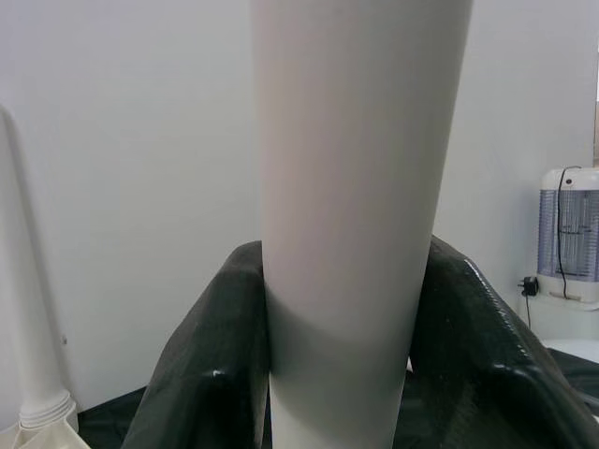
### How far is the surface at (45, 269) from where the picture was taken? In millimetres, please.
468 mm

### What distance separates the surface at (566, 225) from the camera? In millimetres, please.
892 mm

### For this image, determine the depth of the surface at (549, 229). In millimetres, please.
915 mm

